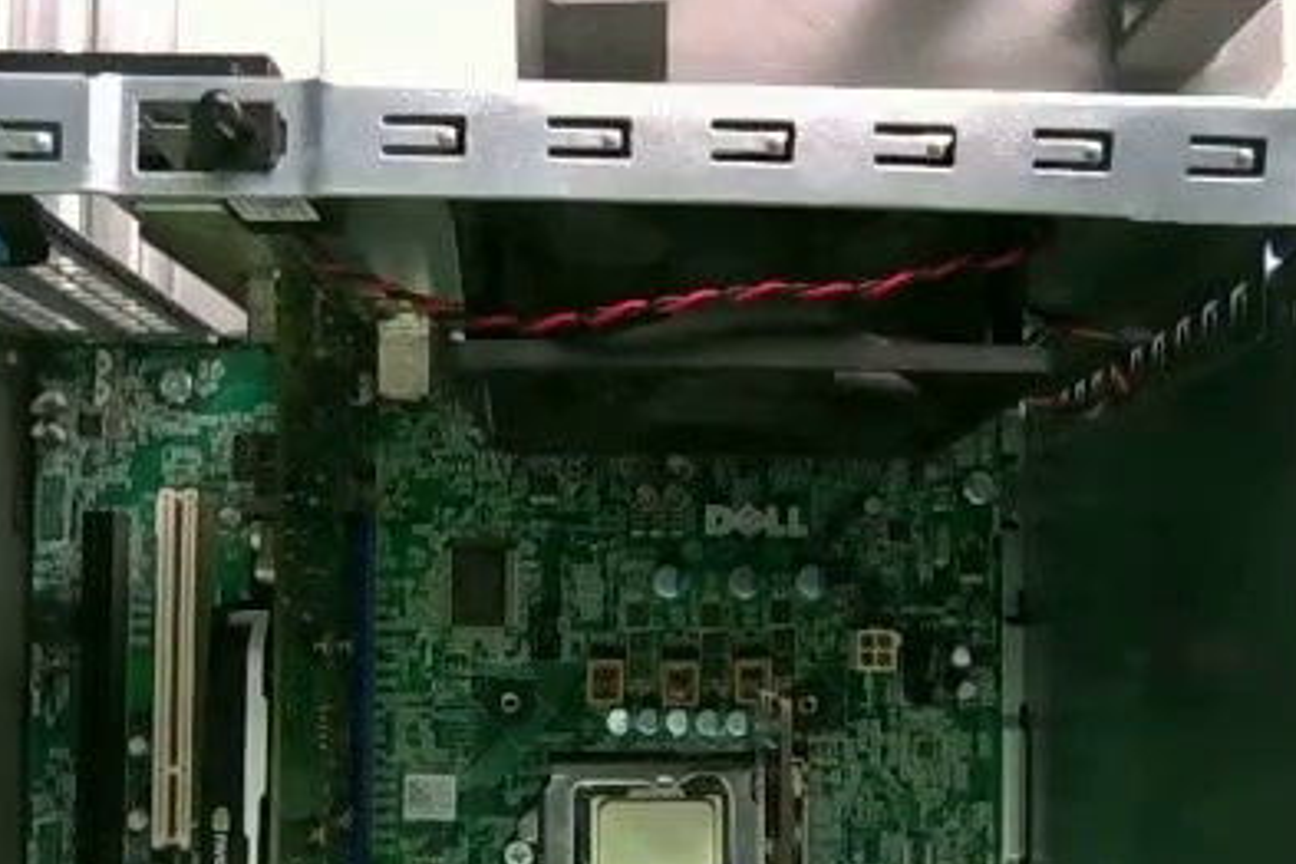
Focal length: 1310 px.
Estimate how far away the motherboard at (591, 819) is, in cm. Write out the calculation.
True size ≈ 24.3 cm
Opposite edges: (26, 816), (996, 822)
Apparent size = √((996 − 26)² + (822 − 816)²) = 970 px
Depth = focal length × true size / apparent size = 1310 × 24.3 / 970 = 32.8 cm
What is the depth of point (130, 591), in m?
0.324
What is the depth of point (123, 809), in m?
0.317
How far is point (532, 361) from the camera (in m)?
0.188
